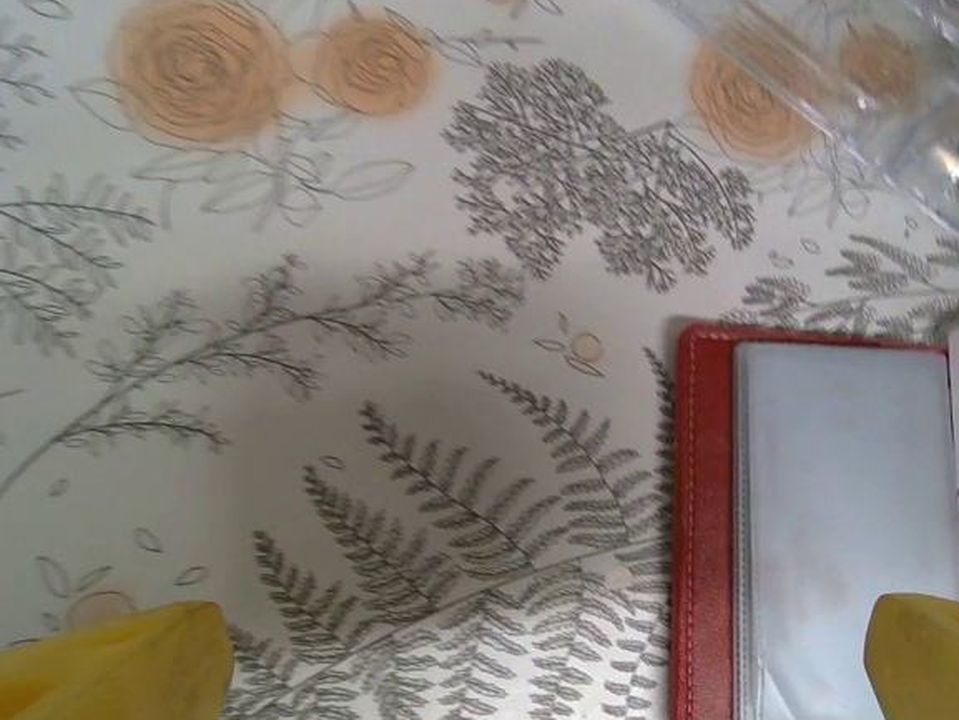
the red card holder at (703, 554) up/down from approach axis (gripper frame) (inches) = down: 1.3
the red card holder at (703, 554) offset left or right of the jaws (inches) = right: 1.5
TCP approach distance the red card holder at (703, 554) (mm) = 55
